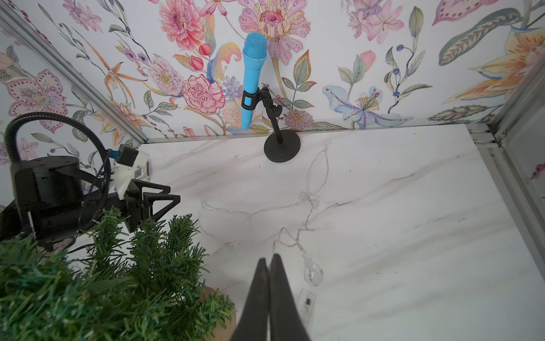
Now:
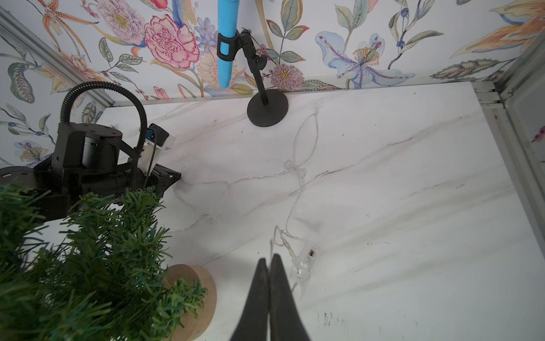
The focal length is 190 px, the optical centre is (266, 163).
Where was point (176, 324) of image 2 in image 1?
[211, 329]
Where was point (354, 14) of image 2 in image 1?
[354, 73]
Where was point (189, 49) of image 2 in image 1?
[216, 99]
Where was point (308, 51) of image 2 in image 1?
[317, 99]
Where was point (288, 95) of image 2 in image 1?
[300, 134]
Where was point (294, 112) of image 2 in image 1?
[306, 149]
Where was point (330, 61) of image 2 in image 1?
[336, 107]
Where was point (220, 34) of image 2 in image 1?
[245, 91]
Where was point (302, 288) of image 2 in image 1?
[316, 314]
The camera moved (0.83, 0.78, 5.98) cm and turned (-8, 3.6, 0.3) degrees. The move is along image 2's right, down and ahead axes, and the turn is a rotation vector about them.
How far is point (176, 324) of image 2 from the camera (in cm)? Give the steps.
In image 1: (211, 329)
Lens distortion: small, but non-square pixels can throw off triangulation
Estimated depth ≈ 17.0 cm
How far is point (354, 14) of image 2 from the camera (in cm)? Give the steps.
In image 1: (354, 73)
Lens distortion: small, but non-square pixels can throw off triangulation
Estimated depth ≈ 35.8 cm
